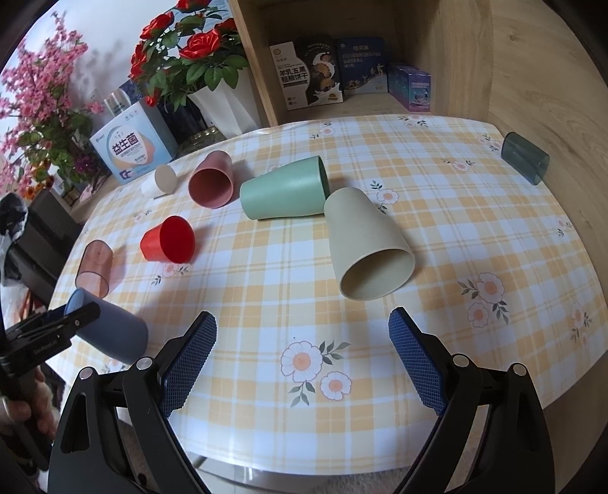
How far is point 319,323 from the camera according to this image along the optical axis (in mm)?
221

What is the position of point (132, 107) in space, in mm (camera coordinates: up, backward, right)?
(421, -453, -487)

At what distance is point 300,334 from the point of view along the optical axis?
21.9 centimetres

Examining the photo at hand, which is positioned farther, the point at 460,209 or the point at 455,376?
the point at 460,209

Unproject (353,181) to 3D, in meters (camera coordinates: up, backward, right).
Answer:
(0.106, -0.333, 0.080)

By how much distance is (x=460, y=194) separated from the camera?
0.278 m

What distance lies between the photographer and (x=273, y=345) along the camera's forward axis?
0.217 metres

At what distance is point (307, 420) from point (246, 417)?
0.058 metres

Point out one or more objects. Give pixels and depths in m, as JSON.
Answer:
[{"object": "beige cup", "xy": [367, 246], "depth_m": 0.179}]

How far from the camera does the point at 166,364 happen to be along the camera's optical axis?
0.070 m

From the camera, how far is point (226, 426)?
17.4 cm

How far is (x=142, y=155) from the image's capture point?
594 millimetres

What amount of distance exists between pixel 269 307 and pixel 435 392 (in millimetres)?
198

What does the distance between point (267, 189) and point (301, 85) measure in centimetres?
50.5

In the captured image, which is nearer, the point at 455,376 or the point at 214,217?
the point at 455,376

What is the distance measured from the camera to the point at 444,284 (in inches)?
8.37

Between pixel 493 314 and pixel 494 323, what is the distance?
0.034 ft

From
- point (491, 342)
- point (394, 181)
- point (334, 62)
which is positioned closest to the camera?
point (491, 342)
